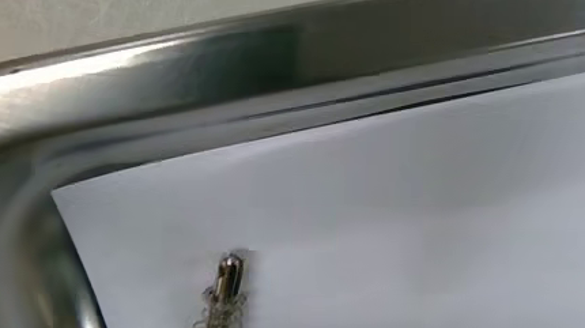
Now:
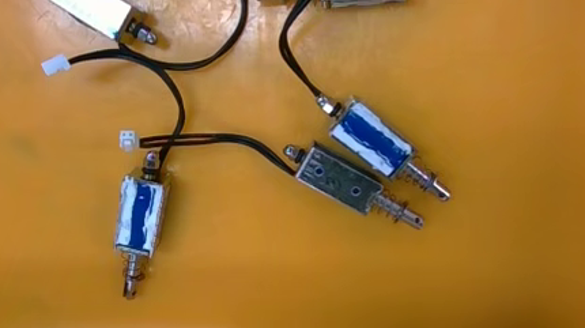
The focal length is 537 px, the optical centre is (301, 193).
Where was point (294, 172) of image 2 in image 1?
out of view
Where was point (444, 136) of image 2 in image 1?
out of view
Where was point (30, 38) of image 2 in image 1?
out of view
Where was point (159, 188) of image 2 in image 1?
out of view
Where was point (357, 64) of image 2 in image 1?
out of view
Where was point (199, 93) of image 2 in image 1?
out of view
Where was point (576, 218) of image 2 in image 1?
out of view
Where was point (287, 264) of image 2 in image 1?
out of view
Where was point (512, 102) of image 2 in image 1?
out of view
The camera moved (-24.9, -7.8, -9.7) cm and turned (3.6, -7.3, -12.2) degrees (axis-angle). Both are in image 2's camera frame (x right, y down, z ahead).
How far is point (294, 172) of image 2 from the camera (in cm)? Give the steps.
Match in image 1: out of view, so can't triangulate
Depth by eye ≈ 20.1 cm
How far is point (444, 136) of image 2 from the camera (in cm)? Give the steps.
Match in image 1: out of view, so can't triangulate
Depth by eye ≈ 20.2 cm
